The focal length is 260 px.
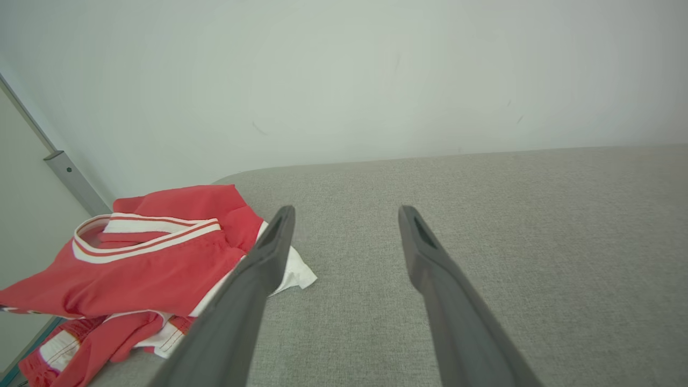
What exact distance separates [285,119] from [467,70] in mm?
373

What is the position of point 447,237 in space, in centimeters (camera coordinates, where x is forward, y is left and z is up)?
(26.5, -10.4, -3.5)

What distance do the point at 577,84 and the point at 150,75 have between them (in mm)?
848

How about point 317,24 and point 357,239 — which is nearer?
point 357,239

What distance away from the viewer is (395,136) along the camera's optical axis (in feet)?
1.85

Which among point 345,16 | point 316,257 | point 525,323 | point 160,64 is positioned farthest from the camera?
point 160,64

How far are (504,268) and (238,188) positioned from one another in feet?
1.21

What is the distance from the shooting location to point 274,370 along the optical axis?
0.628 feet

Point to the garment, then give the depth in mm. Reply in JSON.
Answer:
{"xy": [156, 264], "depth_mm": 220}

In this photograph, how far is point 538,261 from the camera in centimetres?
23.1

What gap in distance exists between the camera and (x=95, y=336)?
7.92 inches

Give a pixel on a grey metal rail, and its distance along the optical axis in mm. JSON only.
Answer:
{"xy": [75, 179], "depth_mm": 616}

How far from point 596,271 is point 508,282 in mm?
78

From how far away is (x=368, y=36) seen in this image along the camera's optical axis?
464mm

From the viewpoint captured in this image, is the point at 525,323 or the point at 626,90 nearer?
the point at 525,323

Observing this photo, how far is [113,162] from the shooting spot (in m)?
0.64

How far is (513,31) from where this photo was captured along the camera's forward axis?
44.4 centimetres

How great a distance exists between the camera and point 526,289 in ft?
0.70

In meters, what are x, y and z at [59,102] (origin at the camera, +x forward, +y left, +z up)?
(0.559, 0.655, 0.231)
